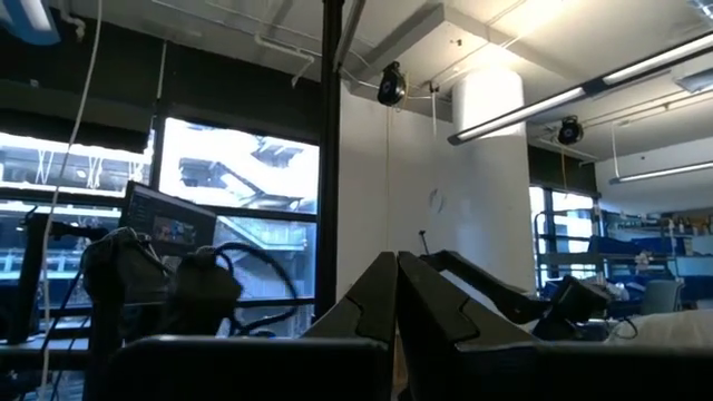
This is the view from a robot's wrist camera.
Now find how far the surface at (176,245) is from the surface at (309,238). Report lengths in meters. Roughly is fine. Format: JSON -> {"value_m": 2.3}
Compared with the surface at (640,61), is the surface at (419,182) closer to the camera? Format: JSON -> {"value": false}
From where this photo was taken, how far away is the surface at (57,128)? Report lengths in meters. Roughly is fine. Format: JSON -> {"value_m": 2.7}
Say how far the surface at (57,128) is from the surface at (419,182). Report lengths in meters. Roughly is fine. Format: JSON -> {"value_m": 3.1}
Okay, the surface at (169,251) versus the surface at (309,238): which one's closer to the camera? Format: JSON -> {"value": "surface at (169,251)"}
Under 7 m from the camera, the surface at (101,65)? Format: JSON -> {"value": true}
Estimate the distance between the camera and the surface at (176,245). Report lengths in meters. Roughly is fine. Format: JSON -> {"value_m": 1.4}
How far is it from the surface at (101,65) over to the surface at (169,251)? Report lengths in meters. Roughly is fine. Format: JSON -> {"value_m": 2.6}
